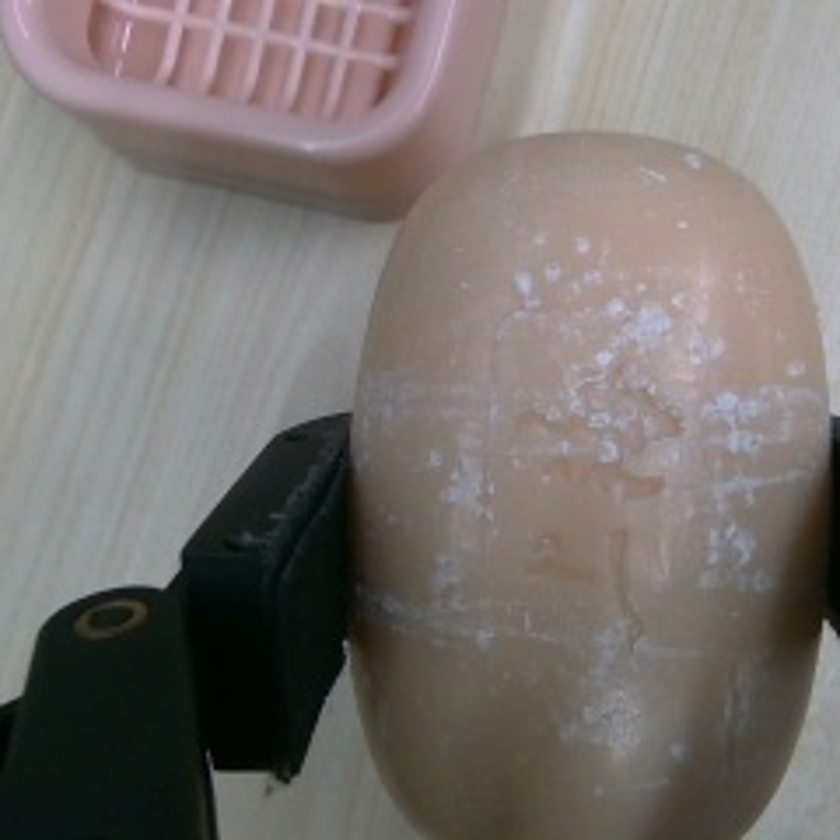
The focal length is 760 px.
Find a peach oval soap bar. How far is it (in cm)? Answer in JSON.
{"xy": [589, 439], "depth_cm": 7.3}
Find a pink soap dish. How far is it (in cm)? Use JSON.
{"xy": [299, 99], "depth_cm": 13.7}
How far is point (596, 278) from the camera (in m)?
0.076
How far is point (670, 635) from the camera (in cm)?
7.3
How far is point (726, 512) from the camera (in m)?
0.075
